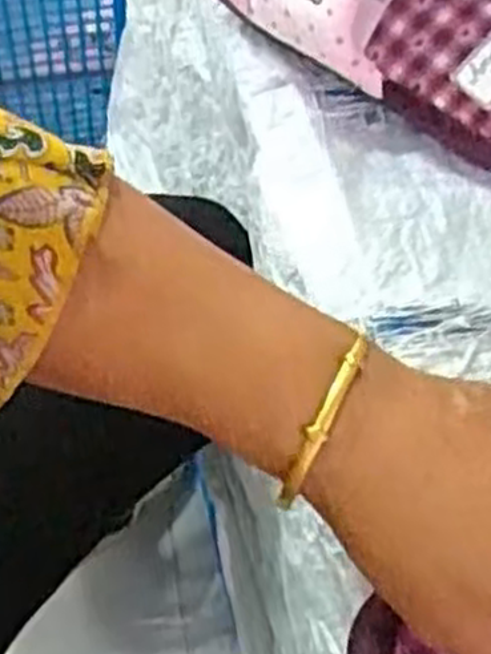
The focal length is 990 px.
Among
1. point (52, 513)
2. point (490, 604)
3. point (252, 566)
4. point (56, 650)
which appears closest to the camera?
point (490, 604)

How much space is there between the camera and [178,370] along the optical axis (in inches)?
12.09

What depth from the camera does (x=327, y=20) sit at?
1.504 feet

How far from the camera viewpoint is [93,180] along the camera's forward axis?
315mm

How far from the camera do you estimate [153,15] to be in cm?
62.0

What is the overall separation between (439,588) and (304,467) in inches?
2.13

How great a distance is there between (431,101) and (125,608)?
0.575 metres

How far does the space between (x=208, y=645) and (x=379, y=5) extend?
0.594m

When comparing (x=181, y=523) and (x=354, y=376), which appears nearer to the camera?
(x=354, y=376)

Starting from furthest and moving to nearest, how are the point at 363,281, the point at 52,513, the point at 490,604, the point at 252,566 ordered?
the point at 252,566 → the point at 52,513 → the point at 363,281 → the point at 490,604

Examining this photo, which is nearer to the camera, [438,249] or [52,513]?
[438,249]

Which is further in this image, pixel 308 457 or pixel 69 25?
pixel 69 25

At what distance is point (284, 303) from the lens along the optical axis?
32.2 cm

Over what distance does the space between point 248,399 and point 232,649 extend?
2.042ft

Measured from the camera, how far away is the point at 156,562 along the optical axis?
0.906m

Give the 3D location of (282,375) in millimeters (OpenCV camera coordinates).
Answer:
(11, 15, 306)

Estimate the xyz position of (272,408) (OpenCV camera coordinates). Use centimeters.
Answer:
(0.8, 2.5, 30.8)

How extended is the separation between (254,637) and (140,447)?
192 mm

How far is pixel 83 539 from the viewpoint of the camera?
578 mm

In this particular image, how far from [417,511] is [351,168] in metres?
0.224

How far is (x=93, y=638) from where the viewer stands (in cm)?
87.1

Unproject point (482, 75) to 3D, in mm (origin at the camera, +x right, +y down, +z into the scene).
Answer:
(112, -120, 473)

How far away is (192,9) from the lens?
0.589 m
